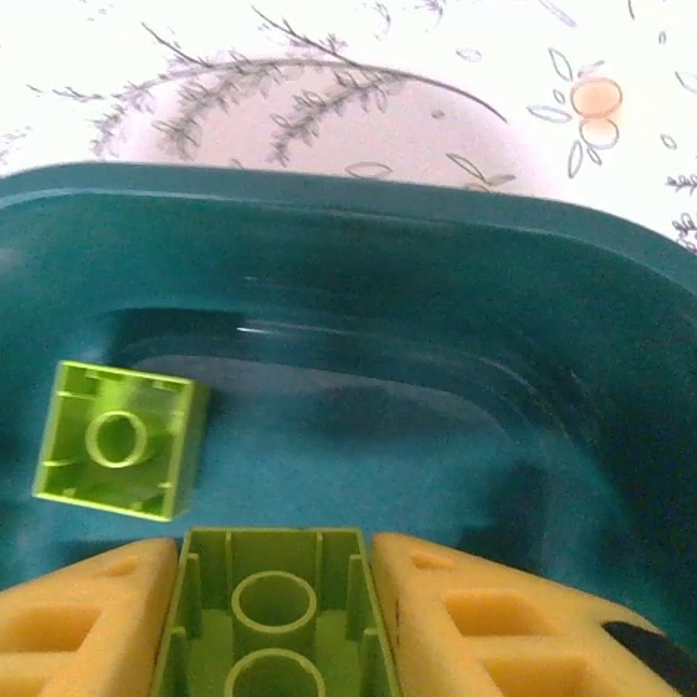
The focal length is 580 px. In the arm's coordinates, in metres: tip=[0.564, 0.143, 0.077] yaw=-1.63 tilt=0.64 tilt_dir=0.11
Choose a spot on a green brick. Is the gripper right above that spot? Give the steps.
Green brick: pixel (274, 610)
Going straight down, the gripper lands at: (271, 562)
Offset right in the image ≈ 0.000 m
Offset up in the image ≈ -0.008 m
Image right, in the arm's axes = (cos(yaw), sin(yaw)) = (cos(-1.63), sin(-1.63)) = (-0.059, -0.998)
Image up, in the arm's axes = (-sin(yaw), cos(yaw)) = (0.998, -0.059)
Move = offset right · image right + offset up · image up = 0.000 · (-0.059, -0.998) + (-0.008) · (0.998, -0.059) = (-0.008, 0.000) m
Goal = tip + move = (0.564, 0.143) + (-0.008, 0.000) = (0.556, 0.143) m
Length of the move = √((-0.008)² + 0.000²) = 0.008 m
Lined up (within 0.02 m)? 0.008 < 0.02, so yes
